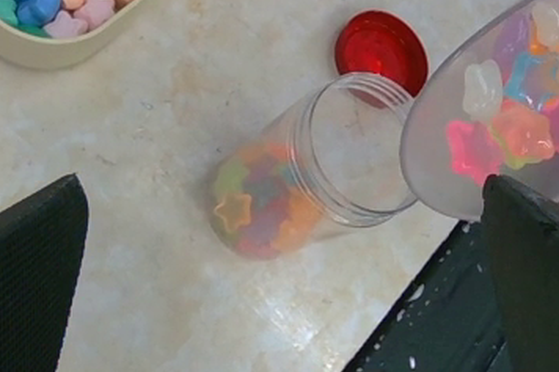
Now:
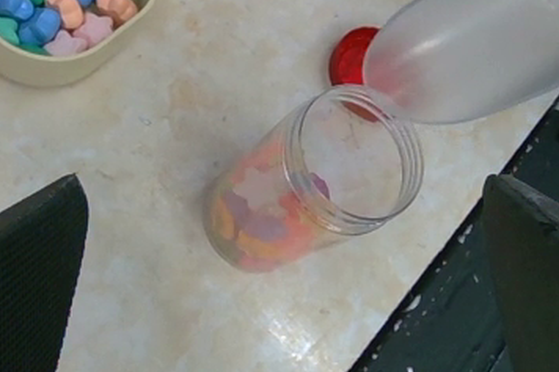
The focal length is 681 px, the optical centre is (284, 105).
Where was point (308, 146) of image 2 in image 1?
[315, 135]
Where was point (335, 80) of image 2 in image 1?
[341, 65]
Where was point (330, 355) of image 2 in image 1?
[332, 345]
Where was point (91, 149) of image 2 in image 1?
[92, 134]
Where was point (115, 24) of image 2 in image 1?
[117, 5]
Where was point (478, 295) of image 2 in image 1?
[481, 285]
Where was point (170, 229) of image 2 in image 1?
[171, 217]
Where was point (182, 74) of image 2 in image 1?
[185, 57]
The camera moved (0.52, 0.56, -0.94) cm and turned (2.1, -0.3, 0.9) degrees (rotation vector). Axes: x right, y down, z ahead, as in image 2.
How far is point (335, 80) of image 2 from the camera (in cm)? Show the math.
Same point in image 1: (341, 65)
Lens distortion: small
Corrected for the turn = (341, 65) rotated by (-2.1, 0.3, -0.9) degrees = (344, 89)
Shift in x = 344 - 335 = 9 px, too small to triangulate
Depth: about 44.1 cm
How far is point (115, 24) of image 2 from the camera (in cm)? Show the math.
Same point in image 1: (117, 5)
Lens distortion: small
Corrected for the turn = (117, 5) rotated by (-2.1, 0.3, -0.9) degrees = (120, 33)
Shift in y = 33 - 24 = 9 px, too small to triangulate
Depth: about 38.2 cm
